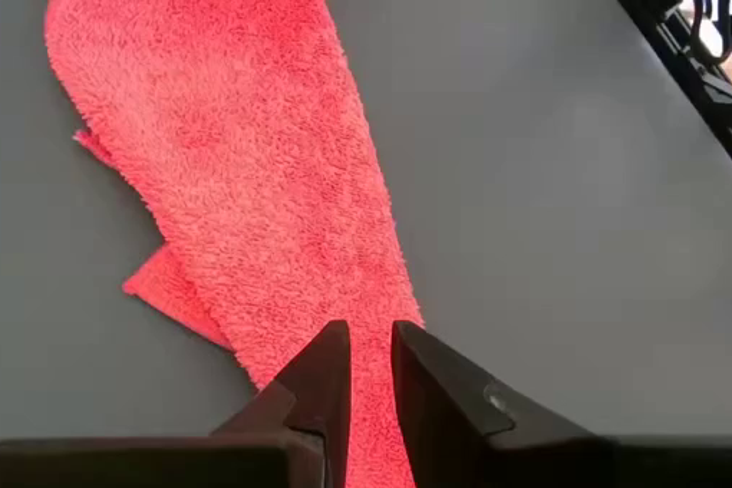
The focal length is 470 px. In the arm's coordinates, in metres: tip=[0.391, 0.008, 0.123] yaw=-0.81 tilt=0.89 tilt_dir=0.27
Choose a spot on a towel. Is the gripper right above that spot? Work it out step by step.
Towel: pixel (210, 85)
Spot straight below the gripper: (212, 401)
Offset right in the picture ≈ -0.025 m
Offset up in the picture ≈ 0.151 m
Picture right, in the arm's axes = (cos(yaw), sin(yaw)) = (cos(-0.81), sin(-0.81)) = (0.689, -0.724)
Picture up, in the arm's axes = (-sin(yaw), cos(yaw)) = (0.724, 0.689)
Move = offset right × picture right + offset up × picture up = -0.025 × (0.689, -0.724) + 0.151 × (0.724, 0.689) = (0.092, 0.122) m
Goal = tip + move = (0.391, 0.008) + (0.092, 0.122) = (0.483, 0.130) m
Length of the move = √(0.092² + 0.122²) = 0.153 m
Lined up (within 0.02 m)? 0.153 ≥ 0.02, so no
